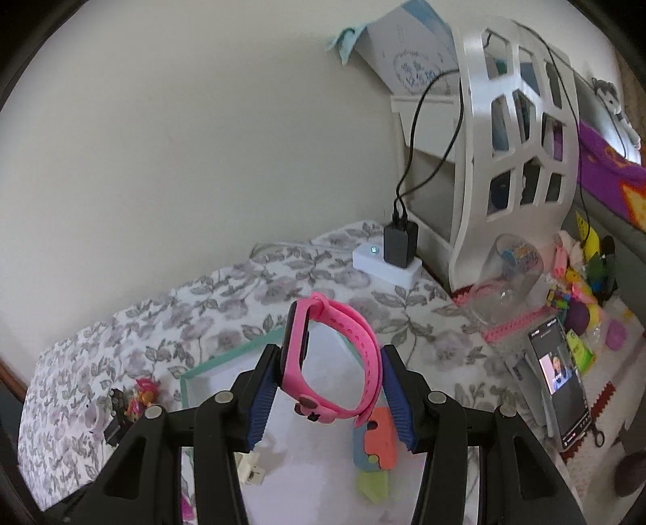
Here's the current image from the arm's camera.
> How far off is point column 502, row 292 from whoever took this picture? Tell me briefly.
Depth: 0.303 m.
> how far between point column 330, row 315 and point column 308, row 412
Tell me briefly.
The distance is about 0.057 m.
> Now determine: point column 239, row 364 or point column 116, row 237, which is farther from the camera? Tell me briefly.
I'd go with point column 116, row 237.
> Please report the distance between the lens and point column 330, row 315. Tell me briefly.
Around 0.139 m.
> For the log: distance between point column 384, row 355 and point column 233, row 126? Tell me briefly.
0.464 m
